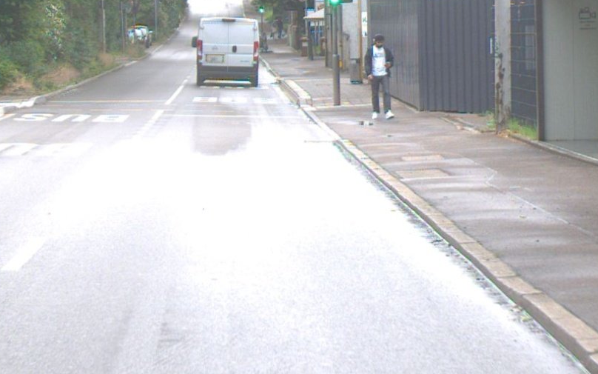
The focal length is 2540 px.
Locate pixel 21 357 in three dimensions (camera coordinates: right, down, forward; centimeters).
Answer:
(-139, 85, 1272)

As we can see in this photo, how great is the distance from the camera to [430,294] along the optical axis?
15.9 m

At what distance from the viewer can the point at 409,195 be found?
25836 millimetres

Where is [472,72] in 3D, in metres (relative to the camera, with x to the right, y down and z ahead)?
(3.64, -2.39, 53.24)

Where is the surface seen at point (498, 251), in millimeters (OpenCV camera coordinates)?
(1465, 466, 18673)

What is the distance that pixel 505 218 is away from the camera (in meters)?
21.5

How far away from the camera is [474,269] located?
57.6ft

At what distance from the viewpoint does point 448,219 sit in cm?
2205

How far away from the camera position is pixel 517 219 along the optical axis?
2105 centimetres

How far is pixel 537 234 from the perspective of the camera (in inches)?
765

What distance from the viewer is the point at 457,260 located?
18.2 metres

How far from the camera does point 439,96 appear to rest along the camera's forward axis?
180 ft
